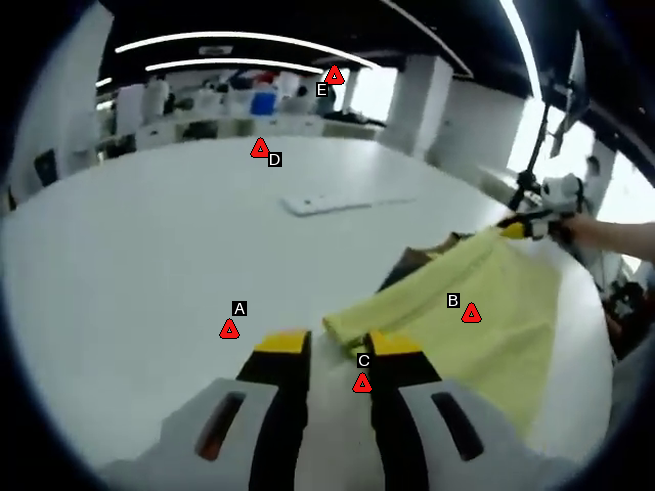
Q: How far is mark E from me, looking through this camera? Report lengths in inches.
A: Roughly 186.6 in
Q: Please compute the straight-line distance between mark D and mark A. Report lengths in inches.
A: Roughly 22.0 in
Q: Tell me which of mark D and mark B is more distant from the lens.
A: Mark D
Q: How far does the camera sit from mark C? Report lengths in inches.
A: Roughly 4.5 in
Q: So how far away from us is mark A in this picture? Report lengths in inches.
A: Roughly 5.1 in
